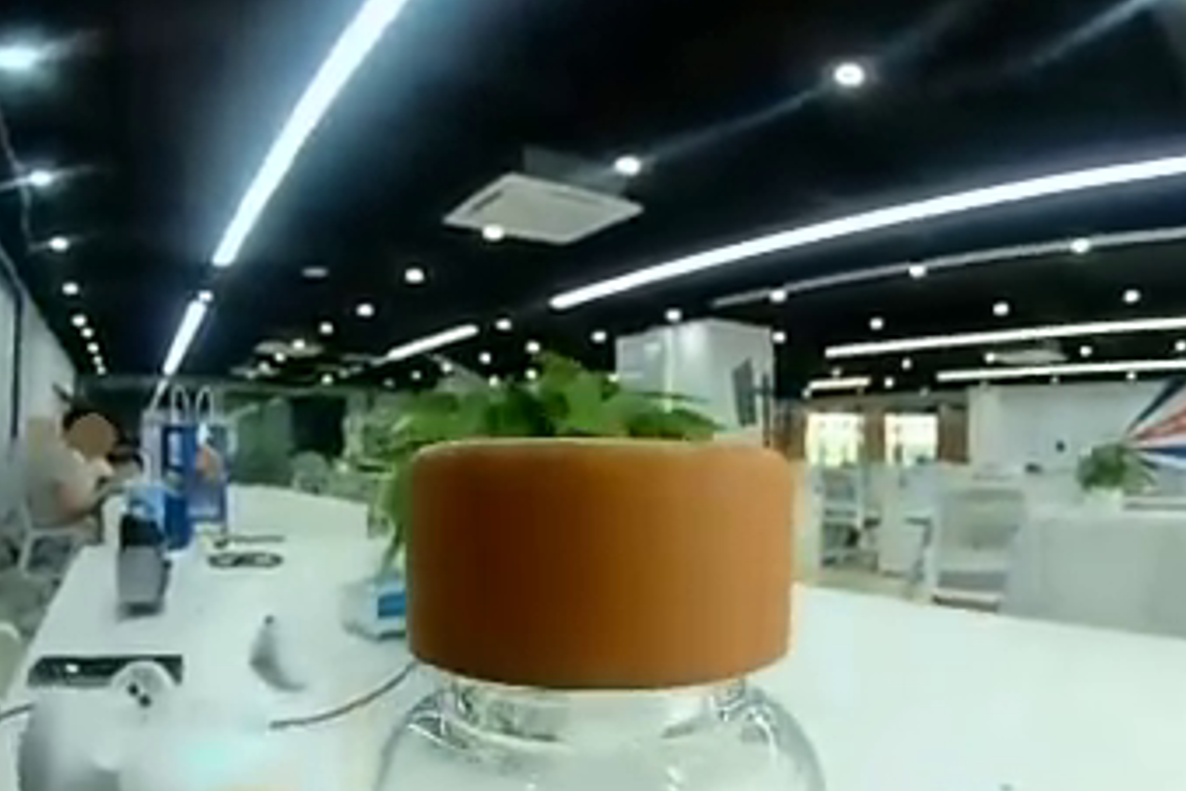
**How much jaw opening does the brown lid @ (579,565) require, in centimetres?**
2.5 centimetres.

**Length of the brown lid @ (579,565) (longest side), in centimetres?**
4.4 centimetres.

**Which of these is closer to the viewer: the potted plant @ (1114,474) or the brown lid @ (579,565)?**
The brown lid.

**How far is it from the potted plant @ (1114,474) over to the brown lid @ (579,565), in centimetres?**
358.0 centimetres.

